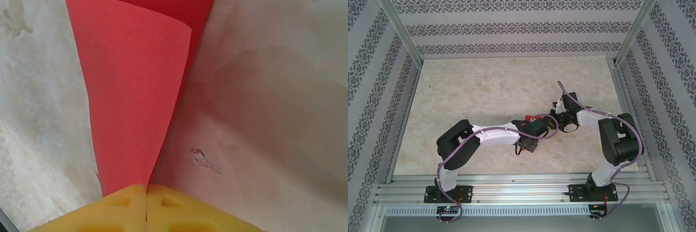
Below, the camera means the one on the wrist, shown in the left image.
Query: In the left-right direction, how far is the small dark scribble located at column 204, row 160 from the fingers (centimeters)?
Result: right 2.1 cm
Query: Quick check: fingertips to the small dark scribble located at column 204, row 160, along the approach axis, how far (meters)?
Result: 0.027 m
